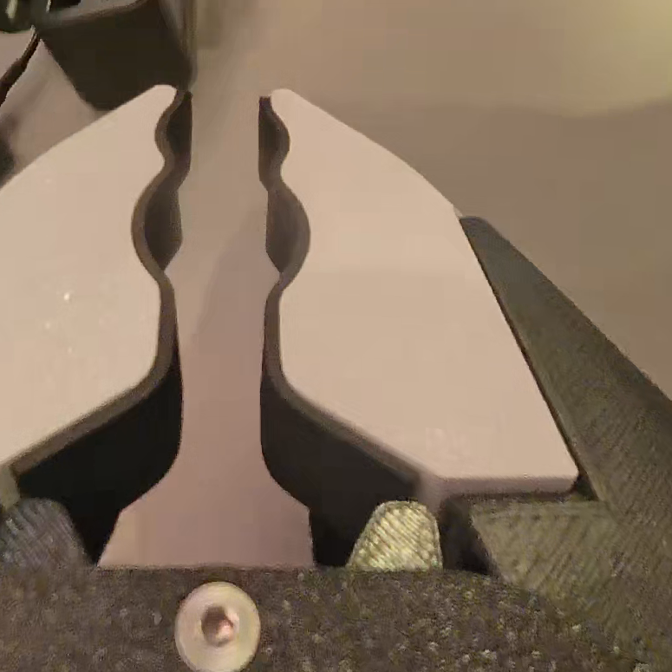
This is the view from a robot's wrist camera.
<question>Find the distance between point (629, 269) and the camera. In centimetres, please. Use a full sentence.</question>
<answer>From where the picture was taken, point (629, 269) is about 21 cm away.</answer>
<question>For the log: distance between point (577, 407) and point (370, 553) in centimetres? Tell me briefly.</question>
<answer>Straight-line distance, point (577, 407) to point (370, 553): 3 cm.</answer>
<question>depth of point (370, 553)
In centimetres, please. Use a full sentence.</question>
<answer>Point (370, 553) lies at roughly 6 cm from the camera.</answer>
